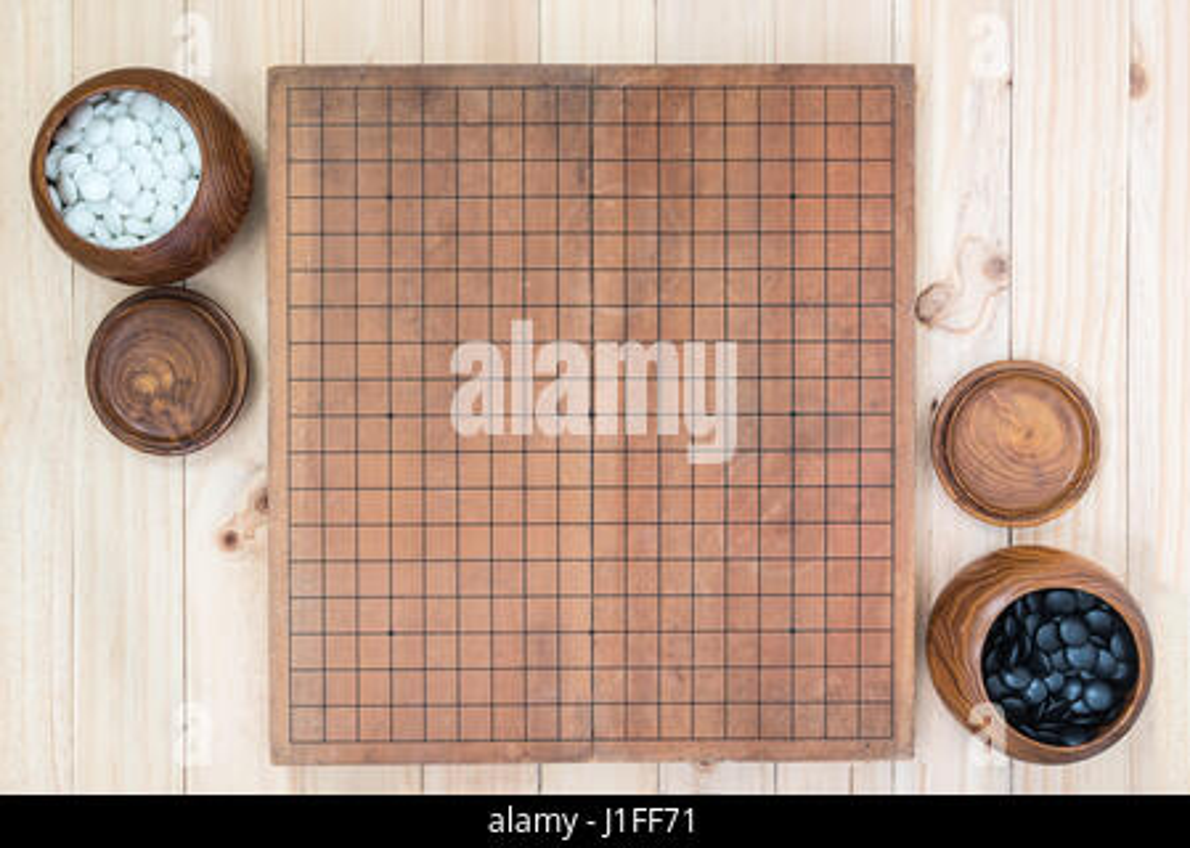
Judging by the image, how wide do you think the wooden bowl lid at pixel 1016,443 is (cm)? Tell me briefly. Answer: Looks like 10.9 centimetres.
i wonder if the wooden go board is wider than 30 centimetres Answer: yes
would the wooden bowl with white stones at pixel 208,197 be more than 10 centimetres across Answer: yes
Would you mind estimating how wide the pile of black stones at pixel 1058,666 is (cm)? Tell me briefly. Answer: About 9.5 centimetres.
